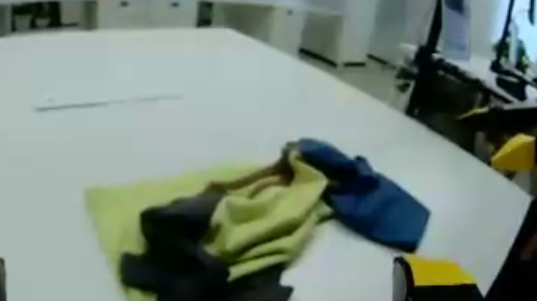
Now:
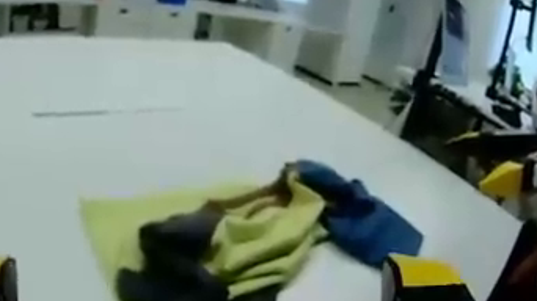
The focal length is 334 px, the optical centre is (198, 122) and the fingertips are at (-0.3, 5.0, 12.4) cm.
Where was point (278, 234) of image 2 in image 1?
[281, 213]
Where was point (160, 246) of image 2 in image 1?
[162, 231]
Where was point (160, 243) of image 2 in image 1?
[161, 227]
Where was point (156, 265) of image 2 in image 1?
[157, 249]
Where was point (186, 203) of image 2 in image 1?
[188, 186]
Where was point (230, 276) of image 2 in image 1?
[231, 257]
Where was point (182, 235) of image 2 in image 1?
[183, 218]
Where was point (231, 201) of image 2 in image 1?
[234, 183]
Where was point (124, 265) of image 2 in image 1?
[127, 250]
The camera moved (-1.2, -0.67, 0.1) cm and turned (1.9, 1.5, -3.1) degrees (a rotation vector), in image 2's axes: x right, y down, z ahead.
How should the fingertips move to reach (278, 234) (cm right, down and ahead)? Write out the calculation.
Match in image 1: (281, 213)
Lens distortion: too large to triangulate
Depth ≈ 30.2 cm
Right of the camera ≈ 7.8 cm
Down from the camera ≈ 10.8 cm
From the fingertips = (right, down, depth) - fingertips = (7.8, 10.8, 30.2) - (-0.3, 5.0, 12.4) = (8.1, 5.8, 17.8) cm
Between the fingers? no
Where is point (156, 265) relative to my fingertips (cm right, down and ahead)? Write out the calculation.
Match in image 1: (157, 249)
Lens distortion: large, but it mostly cancels out here
Without the rotation = (157, 249) rotated by (-1.9, -1.5, 3.1) degrees = (140, 260)
Disparity in x = 140 - 156 = -16 px
Pixels from centre = 140 - 198 = -58 px
Depth = (focal length · move right - pixels from centre · move ahead) / disparity = (334 · (-1.2) - (-58) · 0.1) / (-16) = (-400.8 - (-5.8)) / (-16) = -395 / (-16) = 24.7 cm
Right of the camera ≈ -3.3 cm
Down from the camera ≈ 11.4 cm
From the fingertips = (right, down, depth) - fingertips = (-3.3, 11.4, 24.7) - (-0.3, 5.0, 12.4) = (-3.0, 6.4, 12.3) cm
Between the fingers? no
